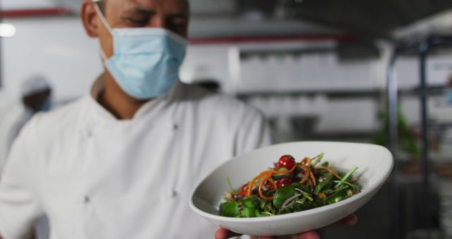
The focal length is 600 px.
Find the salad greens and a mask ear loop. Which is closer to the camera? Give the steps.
Salad greens: at (290, 189), depth ≈ 70.7 cm
Mask ear loop: at (102, 18), depth ≈ 87.2 cm
Comparison: 70.7 < 87.2
Answer: salad greens
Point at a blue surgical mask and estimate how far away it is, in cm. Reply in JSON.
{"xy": [145, 59], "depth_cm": 90.8}
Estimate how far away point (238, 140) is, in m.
0.944
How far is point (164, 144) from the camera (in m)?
0.913
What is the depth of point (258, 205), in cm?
71.7
